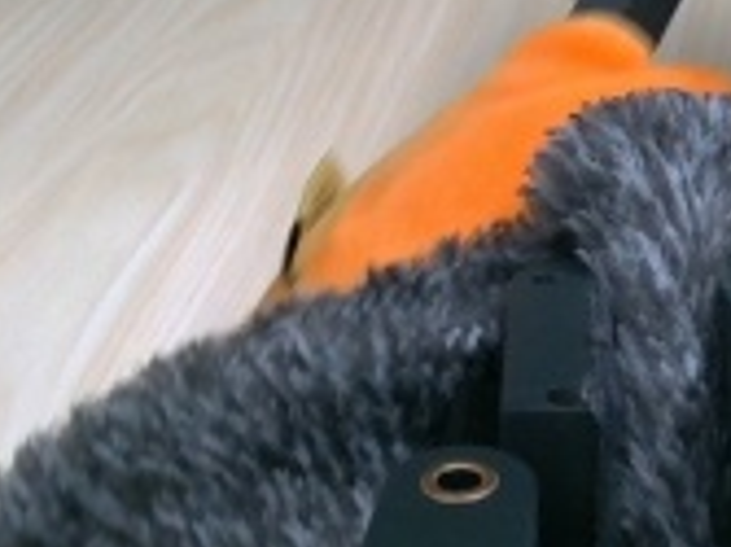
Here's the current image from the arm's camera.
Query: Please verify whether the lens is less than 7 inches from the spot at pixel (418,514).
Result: Yes.
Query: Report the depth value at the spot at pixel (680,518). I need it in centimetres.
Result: Approx. 8.1 centimetres.
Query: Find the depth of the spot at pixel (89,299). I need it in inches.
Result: Approx. 9.8 inches.
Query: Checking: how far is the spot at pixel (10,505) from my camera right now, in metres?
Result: Approx. 0.100 metres.
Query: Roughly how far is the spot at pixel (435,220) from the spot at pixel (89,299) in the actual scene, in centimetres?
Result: Approx. 15.4 centimetres.
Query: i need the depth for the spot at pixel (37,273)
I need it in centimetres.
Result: Approx. 25.5 centimetres.
